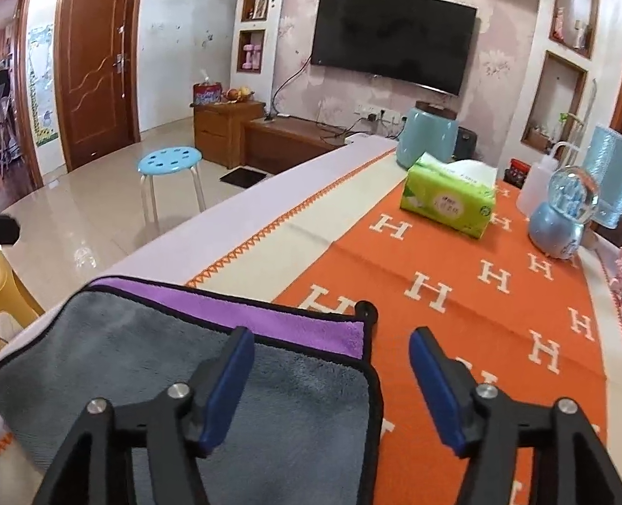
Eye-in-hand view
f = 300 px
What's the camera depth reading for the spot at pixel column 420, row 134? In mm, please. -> 504
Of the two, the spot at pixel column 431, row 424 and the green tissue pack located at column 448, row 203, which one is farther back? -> green tissue pack located at column 448, row 203
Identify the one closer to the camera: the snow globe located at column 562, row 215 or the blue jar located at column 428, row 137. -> snow globe
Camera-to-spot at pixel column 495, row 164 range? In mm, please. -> 1605
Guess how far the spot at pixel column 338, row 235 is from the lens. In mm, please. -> 354
